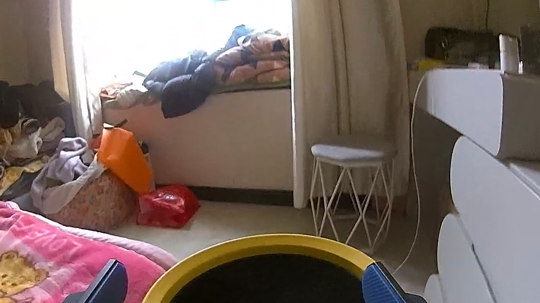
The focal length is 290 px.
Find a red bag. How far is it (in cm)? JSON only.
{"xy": [166, 205], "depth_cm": 155.9}
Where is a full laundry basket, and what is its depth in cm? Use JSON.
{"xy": [90, 200], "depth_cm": 143.6}
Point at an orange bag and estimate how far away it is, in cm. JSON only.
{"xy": [123, 158], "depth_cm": 155.0}
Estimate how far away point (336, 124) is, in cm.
128.1
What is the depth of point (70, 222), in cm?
141.3
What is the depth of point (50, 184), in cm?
139.4
